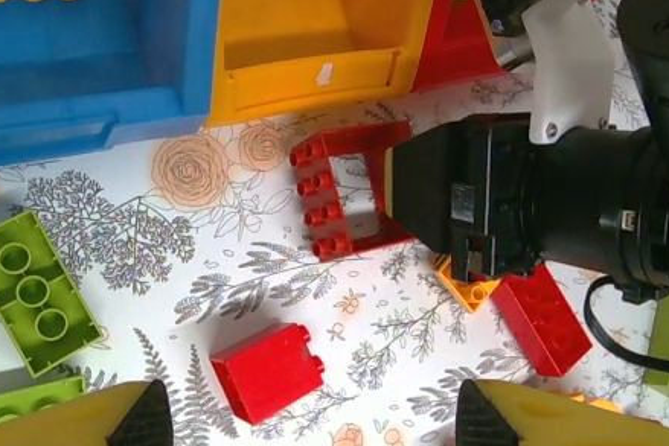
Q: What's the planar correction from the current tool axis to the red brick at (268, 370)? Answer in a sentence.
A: The gripper should go 1.7 cm to the left and 11.7 cm down.
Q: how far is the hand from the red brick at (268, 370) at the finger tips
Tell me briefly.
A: Approximately 17.9 cm.
